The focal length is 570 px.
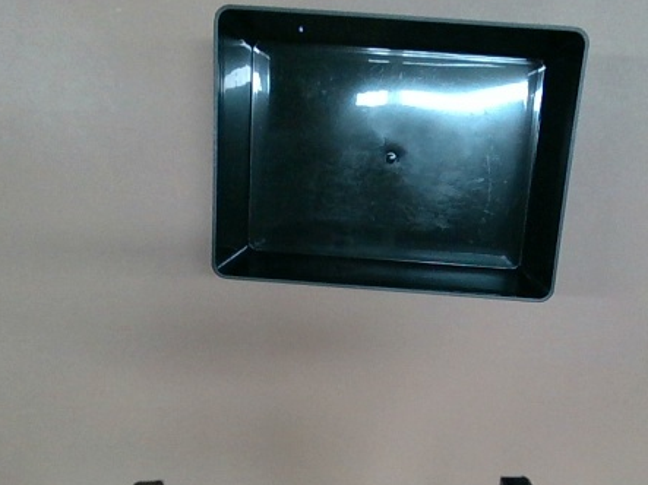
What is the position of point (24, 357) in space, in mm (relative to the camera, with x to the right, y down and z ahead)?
(-362, 140, 706)

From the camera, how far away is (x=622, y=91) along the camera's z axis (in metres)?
0.569

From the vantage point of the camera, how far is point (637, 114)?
22.46 inches

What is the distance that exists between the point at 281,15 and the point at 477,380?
0.436m

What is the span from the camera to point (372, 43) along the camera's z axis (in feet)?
1.904

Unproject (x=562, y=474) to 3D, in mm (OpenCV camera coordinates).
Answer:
(286, 279, 640)

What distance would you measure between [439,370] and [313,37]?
1.260 feet

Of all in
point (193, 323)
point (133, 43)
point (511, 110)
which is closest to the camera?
point (511, 110)

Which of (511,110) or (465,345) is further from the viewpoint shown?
(465,345)

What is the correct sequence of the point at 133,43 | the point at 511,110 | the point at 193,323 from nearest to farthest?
the point at 511,110
the point at 133,43
the point at 193,323

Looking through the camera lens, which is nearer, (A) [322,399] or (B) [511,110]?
(B) [511,110]

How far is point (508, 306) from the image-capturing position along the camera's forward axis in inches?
24.38

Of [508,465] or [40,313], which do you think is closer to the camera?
[508,465]

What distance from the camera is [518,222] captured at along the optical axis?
0.601 m

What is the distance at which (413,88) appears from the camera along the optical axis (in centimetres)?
59.7

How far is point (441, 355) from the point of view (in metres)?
0.637

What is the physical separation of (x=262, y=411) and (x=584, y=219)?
16.94 inches

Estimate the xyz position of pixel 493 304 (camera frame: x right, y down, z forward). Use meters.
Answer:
(0.191, 0.070, 0.621)

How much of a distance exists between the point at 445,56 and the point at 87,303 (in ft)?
1.610

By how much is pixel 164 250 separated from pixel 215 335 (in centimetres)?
11.4

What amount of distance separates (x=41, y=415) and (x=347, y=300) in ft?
1.352

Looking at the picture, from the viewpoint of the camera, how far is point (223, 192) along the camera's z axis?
56.3 cm

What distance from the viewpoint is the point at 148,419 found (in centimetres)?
69.8
